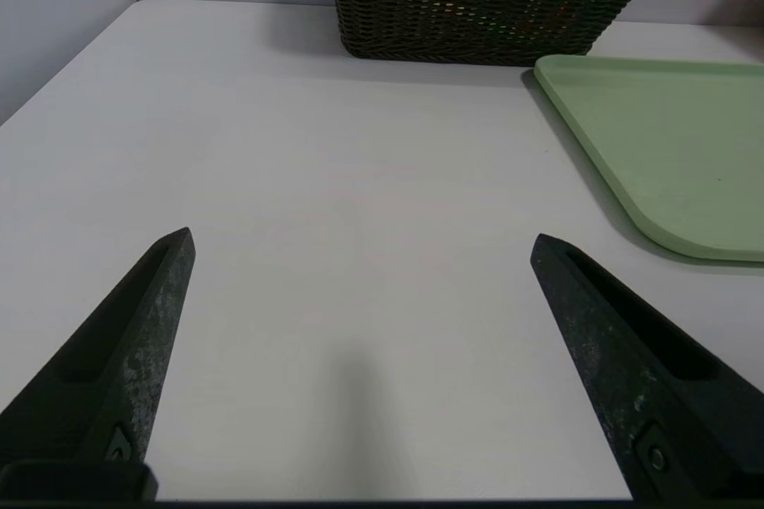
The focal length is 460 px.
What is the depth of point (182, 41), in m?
0.46
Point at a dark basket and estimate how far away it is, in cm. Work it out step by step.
Pixel: (499, 32)
Edge pixels: (340, 32), (600, 32)
Size in pixels = 600 - 340 = 260 px
Actual size ≈ 23.5 cm
Distance = focal length · actual size / size in pixels = 460 · 23.5 / 260 = 41.6 cm
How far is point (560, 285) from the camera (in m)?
0.11
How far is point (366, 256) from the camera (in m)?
0.24
